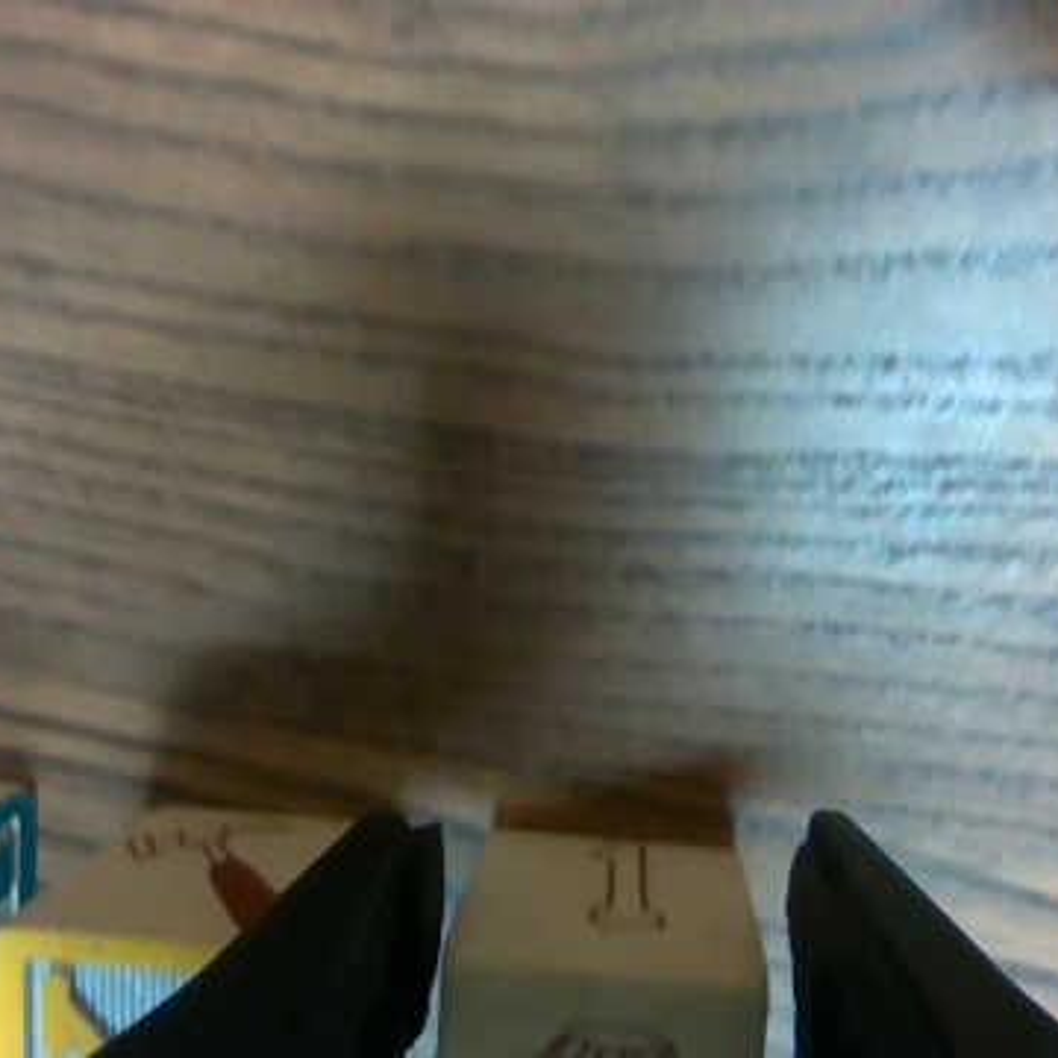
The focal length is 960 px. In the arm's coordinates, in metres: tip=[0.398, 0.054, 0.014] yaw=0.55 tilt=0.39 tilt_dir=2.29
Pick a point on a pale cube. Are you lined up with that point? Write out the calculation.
Pale cube: pixel (609, 965)
Where the gripper would land: (573, 863)
Offset right in the picture ~ 0.004 m
Offset up in the picture ~ -0.006 m
Picture right, in the arm's axes = (cos(yaw), sin(yaw)) = (cos(0.55), sin(0.55)) = (0.853, 0.523)
Picture up, in the arm's axes = (-sin(yaw), cos(yaw)) = (-0.523, 0.853)
Move = offset right * picture right + offset up * picture up = 0.004 * (0.853, 0.523) + (-0.006) * (-0.523, 0.853) = (0.007, -0.003) m
Goal = tip + move = (0.398, 0.054) + (0.007, -0.003) = (0.405, 0.051) m
Length of the move = sqrt(0.007**2 + (-0.003)**2) = 0.008 m
Lined up (within 0.02 m)? 0.008 < 0.02, so yes
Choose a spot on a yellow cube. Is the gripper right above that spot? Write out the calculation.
Yellow cube: pixel (113, 941)
Where the gripper would land: (573, 863)
Offset right in the picture ~ -0.043 m
Offset up in the picture ~ -0.005 m
Picture right, in the arm's axes = (cos(yaw), sin(yaw)) = (cos(0.55), sin(0.55)) = (0.853, 0.523)
Picture up, in the arm's axes = (-sin(yaw), cos(yaw)) = (-0.523, 0.853)
Move = offset right * picture right + offset up * picture up = -0.043 * (0.853, 0.523) + (-0.005) * (-0.523, 0.853) = (-0.034, -0.027) m
Goal = tip + move = (0.398, 0.054) + (-0.034, -0.027) = (0.364, 0.027) m
Length of the move = sqrt((-0.034)**2 + (-0.027)**2) = 0.043 m
Lined up (within 0.02 m)? 0.043 >= 0.02, so no
